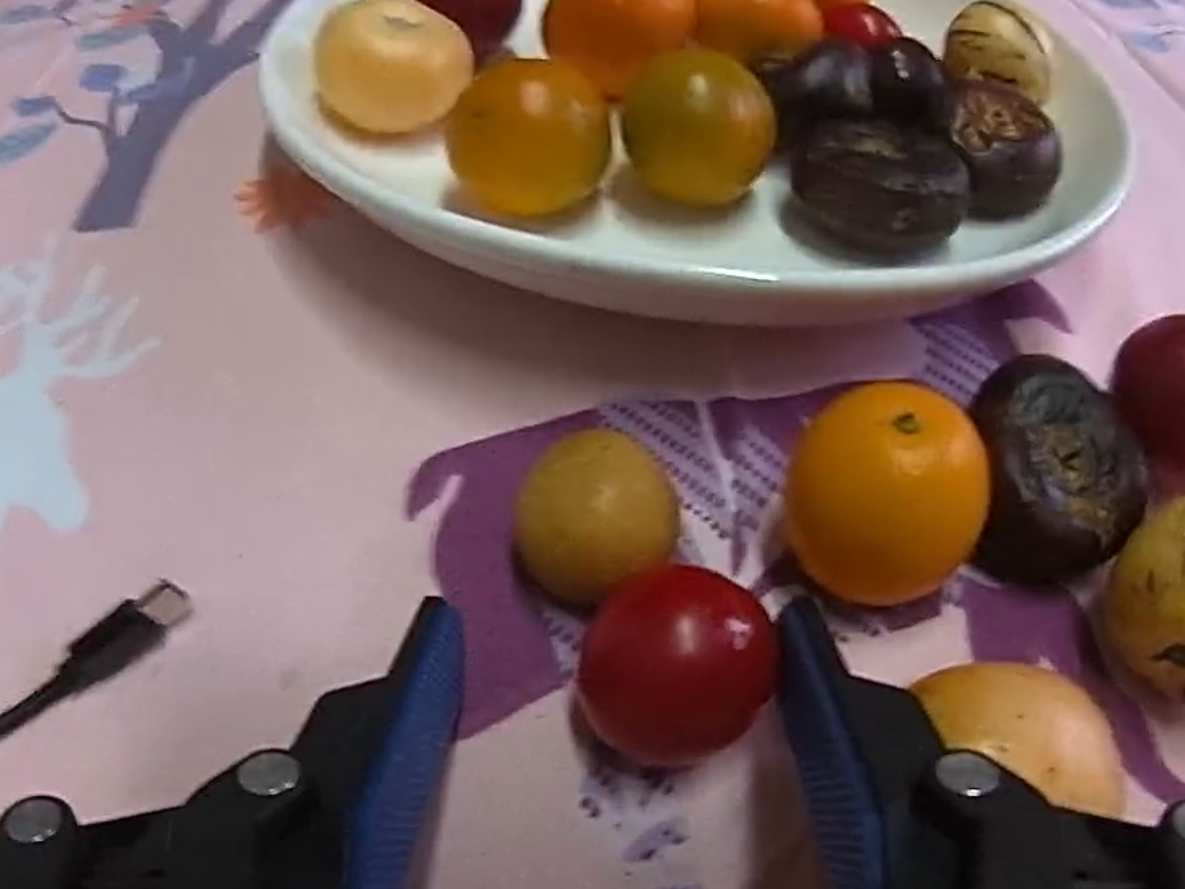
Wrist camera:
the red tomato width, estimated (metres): 0.028
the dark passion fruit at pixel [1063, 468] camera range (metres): 0.138
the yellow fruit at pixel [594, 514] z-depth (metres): 0.126
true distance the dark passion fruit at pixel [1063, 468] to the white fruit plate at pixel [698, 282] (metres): 0.078
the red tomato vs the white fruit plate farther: white fruit plate
